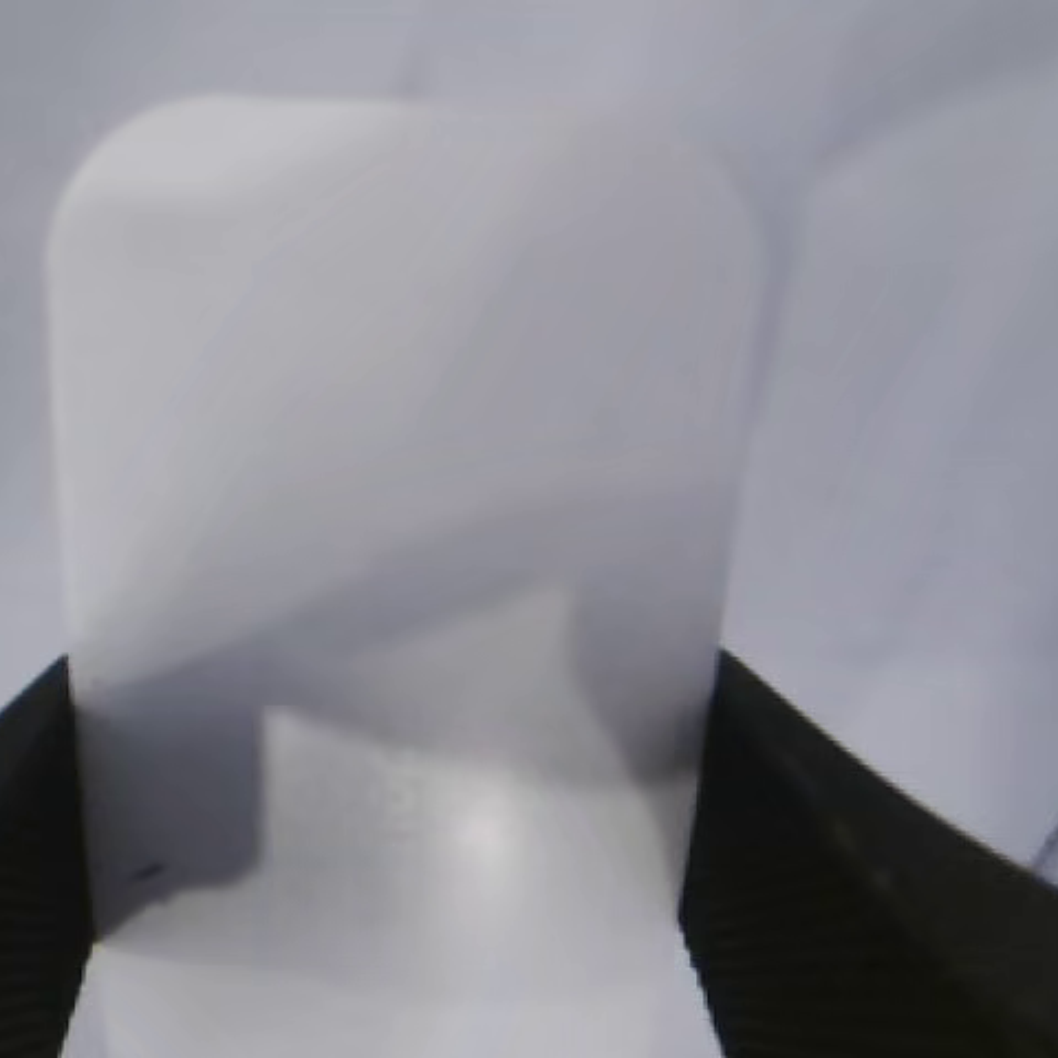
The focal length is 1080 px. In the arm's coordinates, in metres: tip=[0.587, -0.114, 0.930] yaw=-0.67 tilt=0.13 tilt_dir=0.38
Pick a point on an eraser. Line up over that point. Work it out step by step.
Eraser: at (406, 508)
Spot straight below the gripper: (387, 715)
Gap right in the image ≈ 0.000 m
Gap up in the image ≈ 0.031 m
Image right, in the arm's axes = (cos(yaw), sin(yaw)) = (cos(-0.67), sin(-0.67)) = (0.784, -0.621)
Image up, in the arm's axes = (-sin(yaw), cos(yaw)) = (0.621, 0.784)
Move = gap right · image right + gap up · image up = 0.000 · (0.784, -0.621) + 0.031 · (0.621, 0.784) = (0.019, 0.024) m
New position = tip + move = (0.587, -0.114) + (0.019, 0.024) = (0.606, -0.090) m
Distance to move = √(0.019² + 0.024²) = 0.031 m
Lined up to begin with (within 0.02 m)? 0.031 ≥ 0.02, so no
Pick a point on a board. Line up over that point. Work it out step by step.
Board: at (404, 441)
Spot straight below the gripper: (387, 715)
Gap right in the image ≈ 0.000 m
Gap up in the image ≈ 0.037 m
Image right, in the arm's axes = (cos(yaw), sin(yaw)) = (cos(-0.67), sin(-0.67)) = (0.784, -0.621)
Image up, in the arm's axes = (-sin(yaw), cos(yaw)) = (0.621, 0.784)
Move = gap right · image right + gap up · image up = 0.000 · (0.784, -0.621) + 0.037 · (0.621, 0.784) = (0.023, 0.029) m
New position = tip + move = (0.587, -0.114) + (0.023, 0.029) = (0.610, -0.085) m
Distance to move = √(0.023² + 0.029²) = 0.037 m
Lined up to begin with (within 0.02 m)? 0.037 ≥ 0.02, so no
